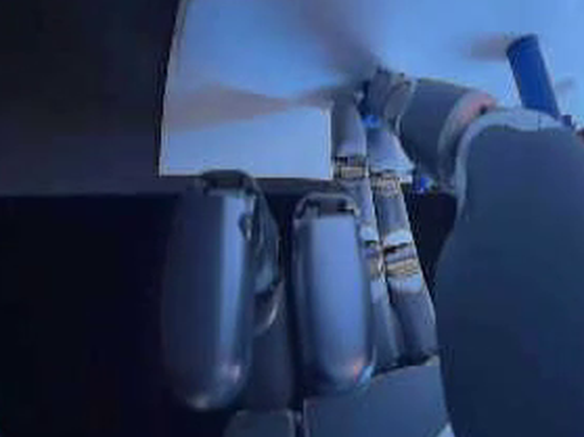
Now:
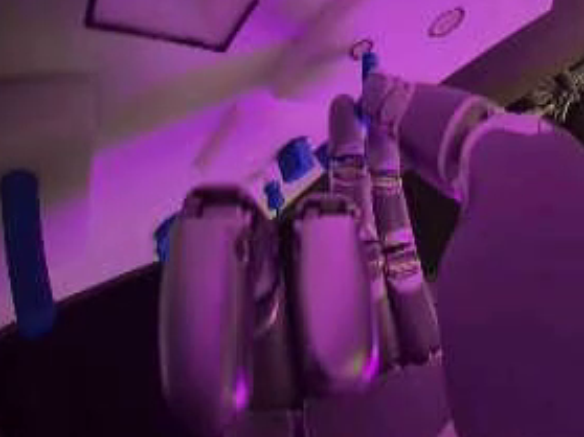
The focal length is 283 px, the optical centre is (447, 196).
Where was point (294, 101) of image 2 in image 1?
out of view
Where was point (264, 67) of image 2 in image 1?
out of view
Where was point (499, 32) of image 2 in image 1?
out of view
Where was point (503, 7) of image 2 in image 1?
out of view
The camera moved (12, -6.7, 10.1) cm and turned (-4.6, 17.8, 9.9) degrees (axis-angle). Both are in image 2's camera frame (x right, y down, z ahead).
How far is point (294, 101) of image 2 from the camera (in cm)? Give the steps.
In image 1: out of view, so can't triangulate
Depth: about 13.5 cm
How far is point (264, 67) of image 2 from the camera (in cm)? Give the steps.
In image 1: out of view, so can't triangulate
Depth: about 10.0 cm
